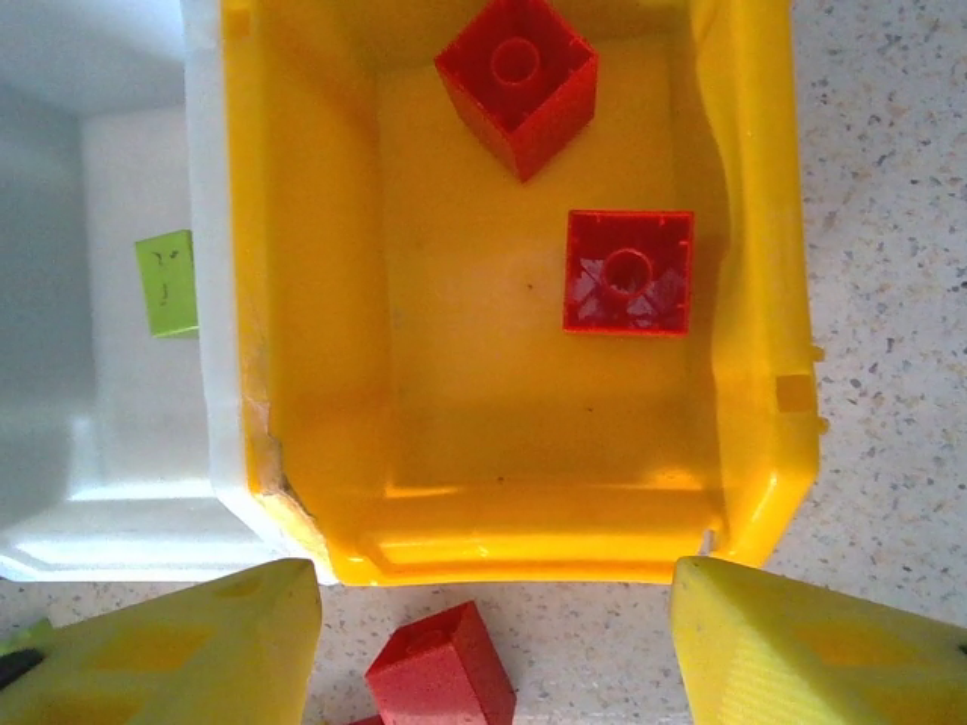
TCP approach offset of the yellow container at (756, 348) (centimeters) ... 4.0
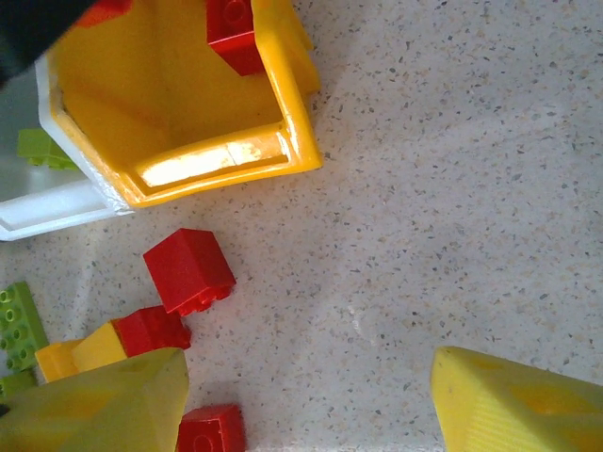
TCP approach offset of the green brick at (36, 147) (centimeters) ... 17.9
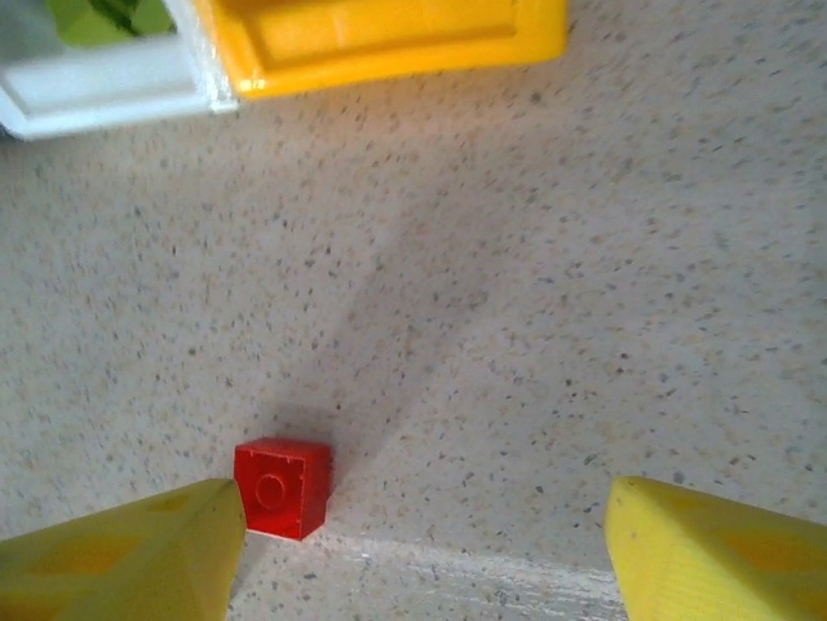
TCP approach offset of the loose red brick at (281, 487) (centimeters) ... 7.3
